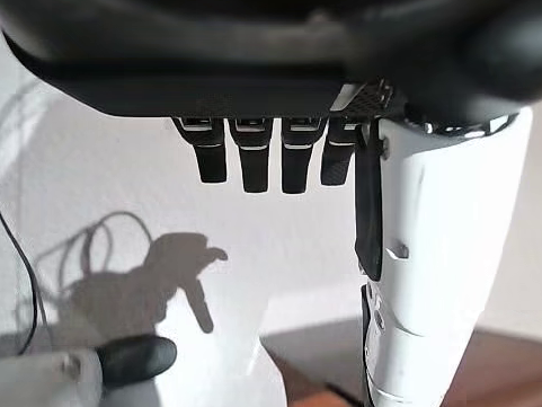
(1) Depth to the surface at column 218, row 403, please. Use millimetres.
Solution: 464 mm.
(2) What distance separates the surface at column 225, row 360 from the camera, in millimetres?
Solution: 482 mm.
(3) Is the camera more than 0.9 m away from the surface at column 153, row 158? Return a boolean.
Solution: False
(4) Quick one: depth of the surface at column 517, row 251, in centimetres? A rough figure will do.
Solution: 64 cm.
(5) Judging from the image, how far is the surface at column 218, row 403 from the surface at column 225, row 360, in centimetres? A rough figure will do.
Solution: 5 cm.
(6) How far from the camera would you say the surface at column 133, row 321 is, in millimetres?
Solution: 463 mm.
